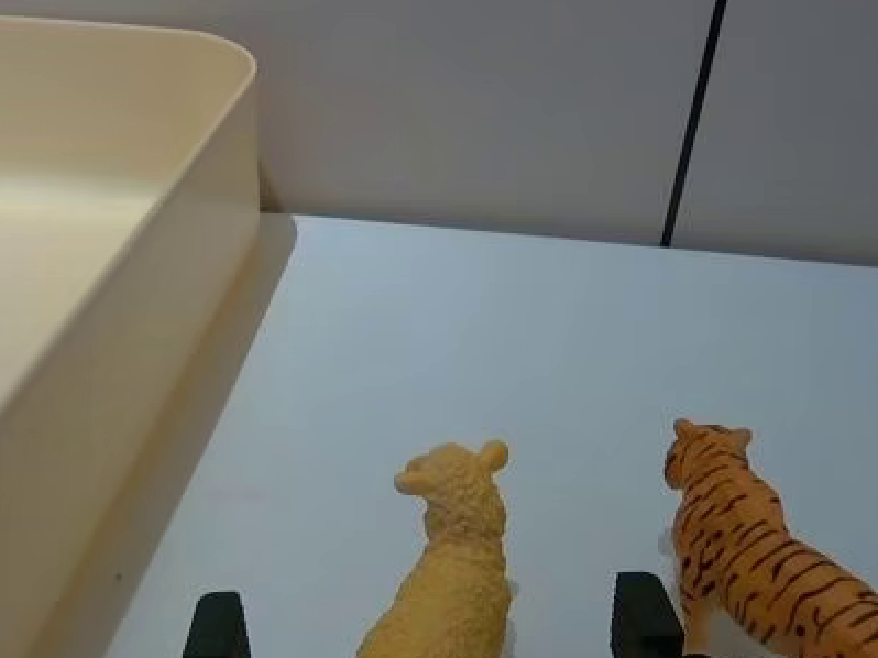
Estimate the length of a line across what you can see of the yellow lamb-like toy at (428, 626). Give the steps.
Real size ≈ 2.9 cm
Edge pixels: (384, 612), (503, 652)
Size in pixels = √((503 - 384)² + (652 - 612)²) = 126 px
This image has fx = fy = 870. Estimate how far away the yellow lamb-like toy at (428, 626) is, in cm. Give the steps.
Distance = focal length × real size / size in pixels = 870 × 2.9 / 126 = 20.0 cm
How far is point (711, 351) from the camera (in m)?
0.356
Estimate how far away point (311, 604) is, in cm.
25.7
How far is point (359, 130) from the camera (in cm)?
40.6
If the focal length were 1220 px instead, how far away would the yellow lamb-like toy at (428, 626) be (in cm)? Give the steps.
Distance = focal length × real size / size in pixels = 1220 × 2.9 / 126 = 28.1 cm
